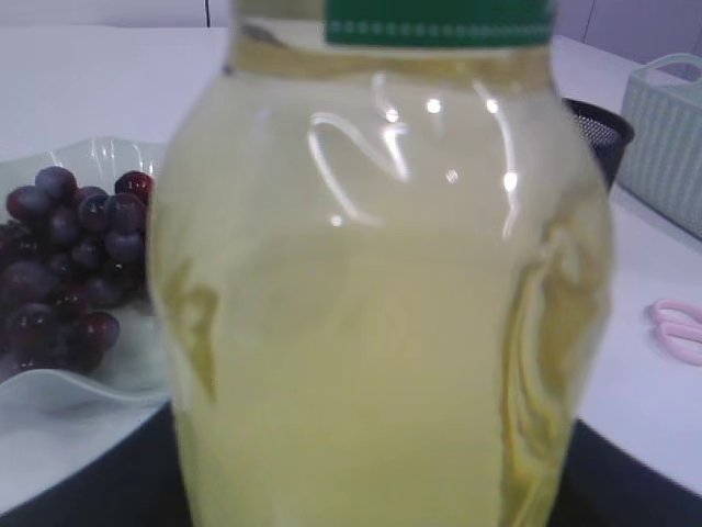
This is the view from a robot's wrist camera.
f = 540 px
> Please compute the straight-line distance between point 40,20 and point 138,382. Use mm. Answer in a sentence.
The direct distance between point 40,20 and point 138,382 works out to 771 mm.
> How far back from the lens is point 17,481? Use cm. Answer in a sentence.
Seen from the camera, point 17,481 lies at a depth of 21.0 cm.
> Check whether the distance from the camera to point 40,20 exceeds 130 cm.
no
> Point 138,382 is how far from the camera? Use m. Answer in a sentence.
From the lens, point 138,382 is about 0.256 m away.
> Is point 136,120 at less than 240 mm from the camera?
no
